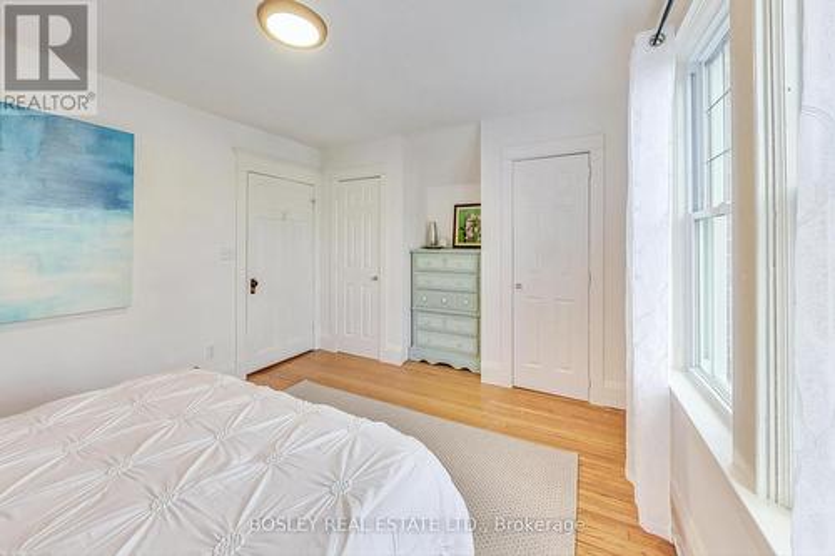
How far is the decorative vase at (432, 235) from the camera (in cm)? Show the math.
Edges: (432, 220), (432, 248)
Physical span ~ 31.5 cm
Span in pixels = 248 - 220 = 28 px
Focal length ~ 340 px
Distance from the camera = focal length * physical span / span in pixels = 340 * 31.5 / 28 = 382.5 cm
